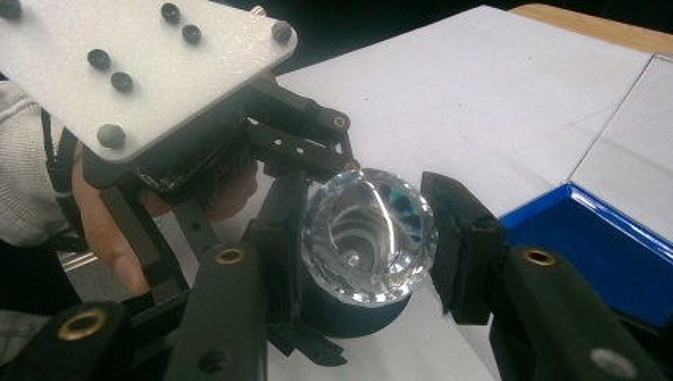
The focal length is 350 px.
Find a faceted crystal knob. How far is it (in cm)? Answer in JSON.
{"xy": [370, 232], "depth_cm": 8.6}
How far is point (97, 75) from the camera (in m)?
0.081
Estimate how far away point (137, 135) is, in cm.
8.3
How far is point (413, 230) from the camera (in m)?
0.085
